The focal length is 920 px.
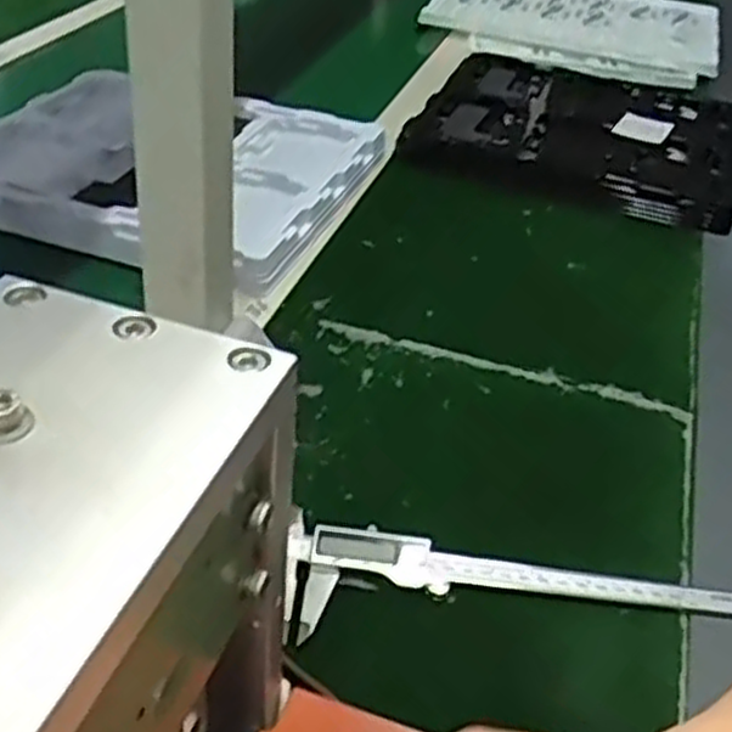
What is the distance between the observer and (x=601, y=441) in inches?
23.03

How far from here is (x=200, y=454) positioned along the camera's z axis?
0.621 feet

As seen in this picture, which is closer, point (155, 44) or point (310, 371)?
point (155, 44)

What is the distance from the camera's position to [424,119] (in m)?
0.90

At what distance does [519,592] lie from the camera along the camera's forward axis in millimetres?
470

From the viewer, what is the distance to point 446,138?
0.88m

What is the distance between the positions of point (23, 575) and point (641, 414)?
1.640ft

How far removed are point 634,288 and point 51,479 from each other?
64.7 cm

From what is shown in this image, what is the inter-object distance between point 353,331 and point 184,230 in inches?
6.93

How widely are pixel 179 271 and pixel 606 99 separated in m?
0.60

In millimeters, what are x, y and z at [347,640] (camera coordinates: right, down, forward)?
(-10, 140, 469)

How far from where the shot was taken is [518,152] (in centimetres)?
86.3

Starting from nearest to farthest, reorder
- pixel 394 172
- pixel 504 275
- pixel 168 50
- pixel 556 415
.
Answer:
pixel 168 50 < pixel 556 415 < pixel 504 275 < pixel 394 172

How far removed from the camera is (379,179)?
820 millimetres

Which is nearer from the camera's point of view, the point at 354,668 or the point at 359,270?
the point at 354,668

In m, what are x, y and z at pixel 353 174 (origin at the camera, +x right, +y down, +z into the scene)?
(-0.011, -0.164, 0.781)

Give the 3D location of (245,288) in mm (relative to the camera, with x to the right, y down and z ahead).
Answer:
(-87, -55, 656)

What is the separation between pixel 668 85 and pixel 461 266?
526 mm

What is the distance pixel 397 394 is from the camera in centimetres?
58.9

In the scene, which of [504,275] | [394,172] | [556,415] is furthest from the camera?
[394,172]

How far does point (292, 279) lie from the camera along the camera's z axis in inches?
26.81

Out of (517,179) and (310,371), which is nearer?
(310,371)

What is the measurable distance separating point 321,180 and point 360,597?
1.289ft
